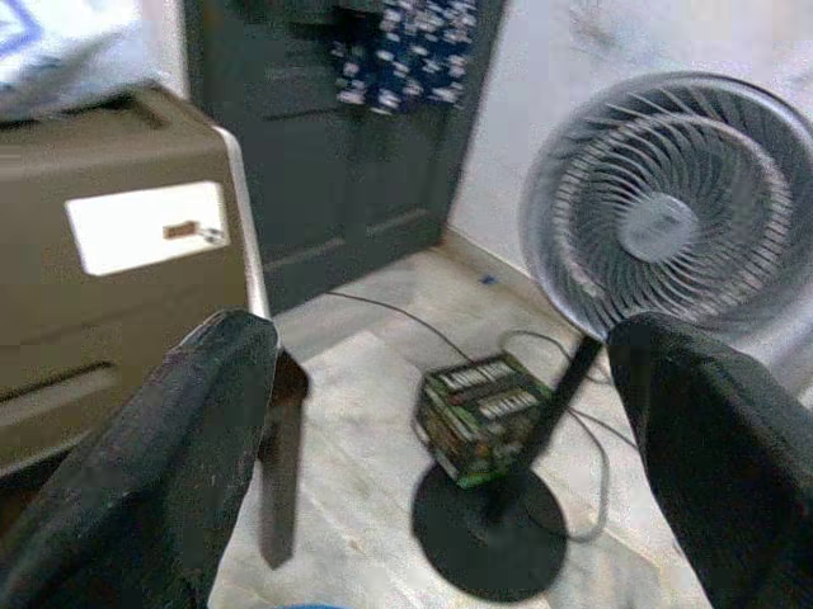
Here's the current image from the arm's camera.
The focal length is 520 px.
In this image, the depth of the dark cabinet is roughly 112.5 centimeters.
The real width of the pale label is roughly 5.1 centimeters.
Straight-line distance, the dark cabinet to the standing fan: 80.8 centimeters.
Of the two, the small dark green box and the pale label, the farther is the small dark green box.
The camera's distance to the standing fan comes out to 46.0 centimeters.
